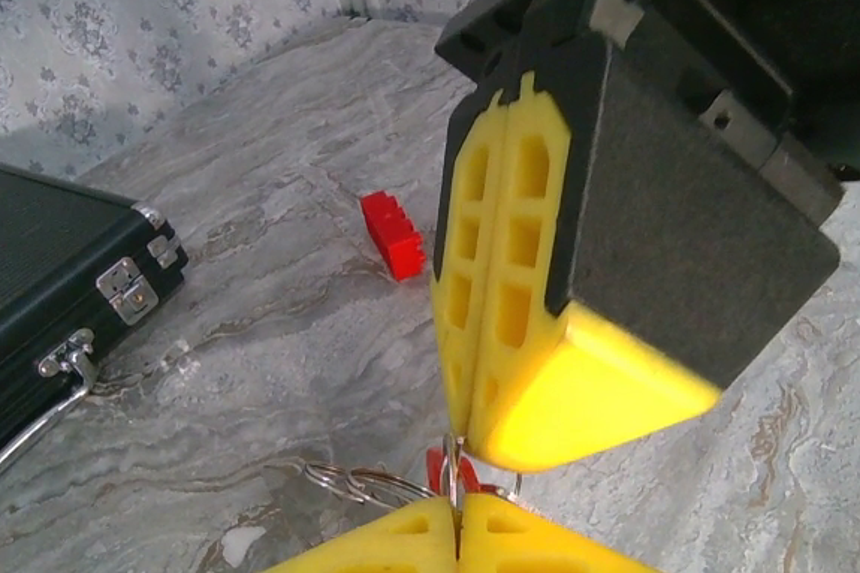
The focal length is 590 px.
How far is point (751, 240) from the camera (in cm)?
8.9
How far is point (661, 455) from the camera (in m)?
0.289
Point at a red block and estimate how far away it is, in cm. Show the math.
Pixel: (394, 234)
Endpoints: (376, 243), (411, 224)
Size in the image = sqrt((411 - 376)^2 + (243 - 224)^2) = 40 px
Real size ≈ 2.7 cm
Distance from the camera = focal length * real size / size in the image = 590 * 2.7 / 40 = 39.8 cm
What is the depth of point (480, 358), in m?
0.101
